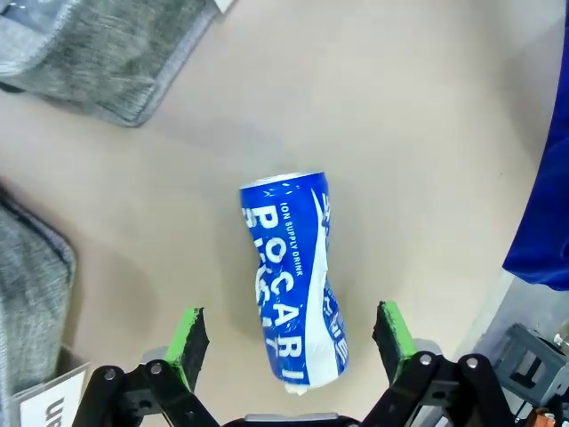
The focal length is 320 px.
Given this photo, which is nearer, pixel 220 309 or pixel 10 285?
pixel 10 285

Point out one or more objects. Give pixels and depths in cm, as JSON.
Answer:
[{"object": "smooth worktop", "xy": [427, 143], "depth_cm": 21.8}]

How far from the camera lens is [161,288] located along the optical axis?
0.209 metres

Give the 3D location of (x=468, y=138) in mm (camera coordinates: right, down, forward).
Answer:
(148, -65, 222)

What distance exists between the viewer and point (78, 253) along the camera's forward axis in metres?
0.198

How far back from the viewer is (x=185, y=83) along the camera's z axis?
0.193 meters

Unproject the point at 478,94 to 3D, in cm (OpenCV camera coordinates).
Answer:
(16.1, -10.4, 21.8)

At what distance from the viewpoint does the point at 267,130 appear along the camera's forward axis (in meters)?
0.204

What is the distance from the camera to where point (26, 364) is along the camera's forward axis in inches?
5.43

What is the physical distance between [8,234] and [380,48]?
278mm

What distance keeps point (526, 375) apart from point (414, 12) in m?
1.817

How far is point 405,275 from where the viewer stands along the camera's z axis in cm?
22.9

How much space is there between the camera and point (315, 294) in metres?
0.173

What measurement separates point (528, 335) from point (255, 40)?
165.3cm

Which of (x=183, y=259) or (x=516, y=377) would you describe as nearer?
(x=183, y=259)

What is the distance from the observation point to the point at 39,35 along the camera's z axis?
7.9 centimetres

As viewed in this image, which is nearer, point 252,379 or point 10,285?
point 10,285

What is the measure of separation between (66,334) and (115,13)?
23.0cm
